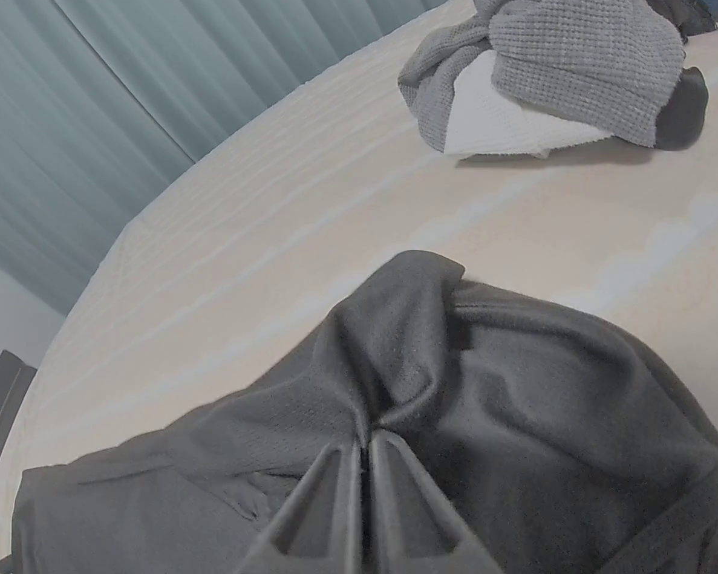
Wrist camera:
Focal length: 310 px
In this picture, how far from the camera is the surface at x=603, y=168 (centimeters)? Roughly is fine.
13 centimeters
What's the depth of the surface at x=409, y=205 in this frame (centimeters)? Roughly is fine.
19 centimeters
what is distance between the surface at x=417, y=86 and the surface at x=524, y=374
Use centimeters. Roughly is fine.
26 centimeters
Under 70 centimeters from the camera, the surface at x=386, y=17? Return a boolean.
false
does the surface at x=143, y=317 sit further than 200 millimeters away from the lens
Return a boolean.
true
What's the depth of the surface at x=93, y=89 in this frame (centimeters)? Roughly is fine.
92 centimeters
